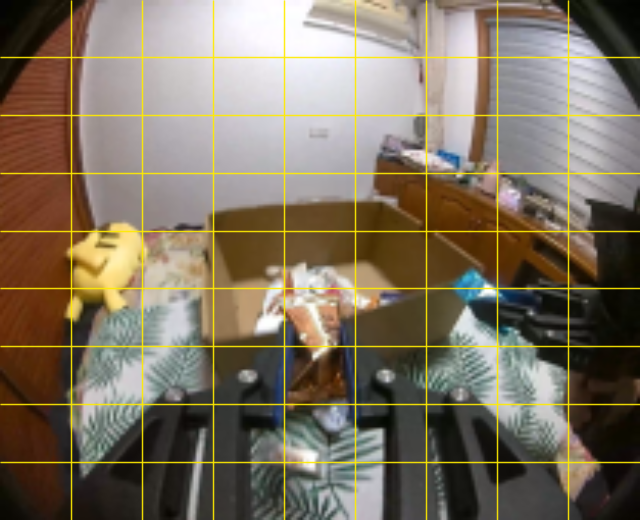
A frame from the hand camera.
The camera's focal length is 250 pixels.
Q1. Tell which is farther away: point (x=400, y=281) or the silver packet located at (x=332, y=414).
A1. point (x=400, y=281)

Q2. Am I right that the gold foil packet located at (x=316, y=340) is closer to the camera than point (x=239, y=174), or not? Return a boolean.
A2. true

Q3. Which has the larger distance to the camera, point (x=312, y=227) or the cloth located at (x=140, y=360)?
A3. point (x=312, y=227)

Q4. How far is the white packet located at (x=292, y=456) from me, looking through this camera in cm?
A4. 17.1

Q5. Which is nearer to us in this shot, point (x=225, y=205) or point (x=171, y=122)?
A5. point (x=171, y=122)

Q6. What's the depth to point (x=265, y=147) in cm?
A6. 173.5

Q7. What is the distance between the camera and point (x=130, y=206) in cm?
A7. 150.0

